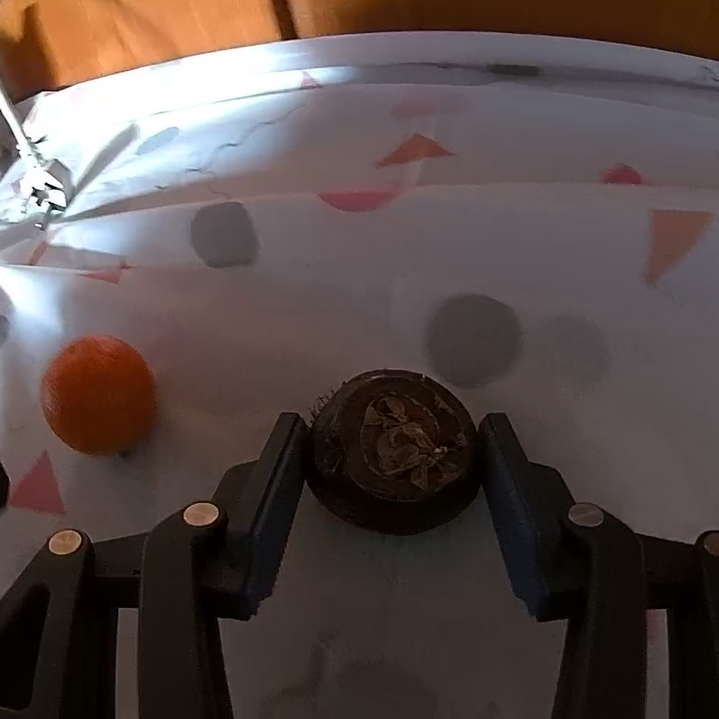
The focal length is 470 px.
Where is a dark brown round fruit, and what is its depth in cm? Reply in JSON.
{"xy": [391, 457], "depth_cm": 10.3}
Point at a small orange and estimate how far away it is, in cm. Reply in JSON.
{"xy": [96, 387], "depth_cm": 11.5}
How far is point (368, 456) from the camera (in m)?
0.103
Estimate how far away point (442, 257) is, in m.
0.150
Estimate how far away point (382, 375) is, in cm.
11.5
